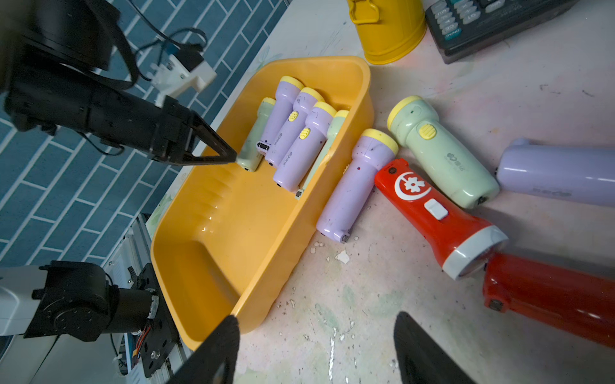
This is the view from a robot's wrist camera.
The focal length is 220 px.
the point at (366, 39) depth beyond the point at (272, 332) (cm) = 5.4
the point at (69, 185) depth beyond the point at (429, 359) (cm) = 41.7
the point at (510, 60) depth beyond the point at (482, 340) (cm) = 7.0
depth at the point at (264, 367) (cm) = 24.7
